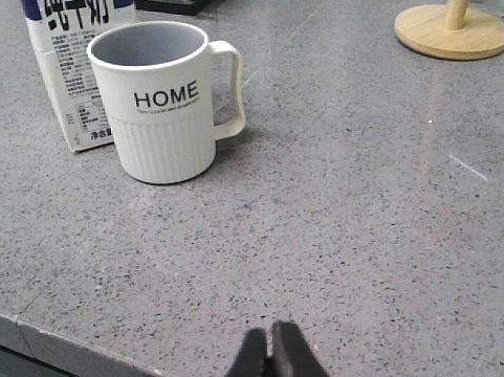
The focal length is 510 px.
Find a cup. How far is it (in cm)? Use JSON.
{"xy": [152, 69], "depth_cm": 33.0}
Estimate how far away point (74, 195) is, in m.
0.388
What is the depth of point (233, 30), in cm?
62.0
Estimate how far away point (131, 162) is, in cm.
38.9
